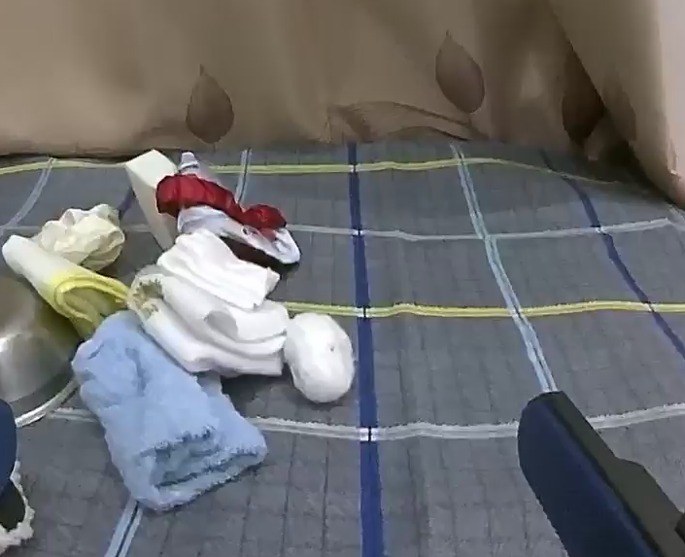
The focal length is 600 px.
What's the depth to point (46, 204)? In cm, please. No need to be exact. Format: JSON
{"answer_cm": 51}
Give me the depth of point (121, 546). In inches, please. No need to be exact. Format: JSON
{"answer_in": 9}
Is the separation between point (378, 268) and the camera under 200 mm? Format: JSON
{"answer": false}
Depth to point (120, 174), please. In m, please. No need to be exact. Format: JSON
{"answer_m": 0.55}
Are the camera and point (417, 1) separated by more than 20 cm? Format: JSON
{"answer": true}
